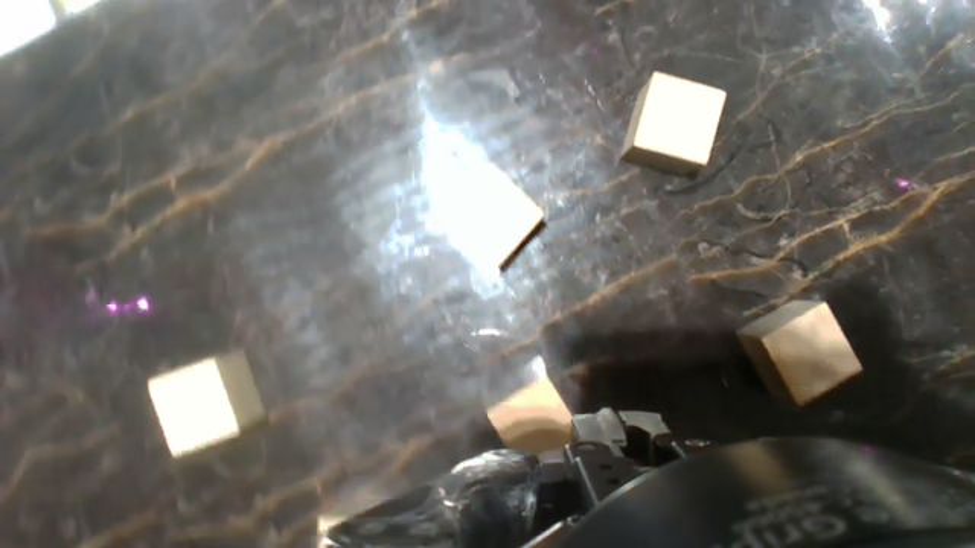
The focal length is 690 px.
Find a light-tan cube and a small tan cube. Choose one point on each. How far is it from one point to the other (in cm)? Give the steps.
Light-tan cube: at (797, 344), depth ≈ 27.4 cm
Small tan cube: at (672, 131), depth ≈ 27.5 cm
Offset in the image plane ≈ 9.8 cm
Depth offset = 27.5 − 27.4 = 0.1 cm
Distance = √(offset in the image plane² + depth offset²) = √(9.8² + 0.1²) = 9.8 cm
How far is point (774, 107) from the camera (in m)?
0.304
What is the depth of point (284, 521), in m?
0.308
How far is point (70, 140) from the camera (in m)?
0.311
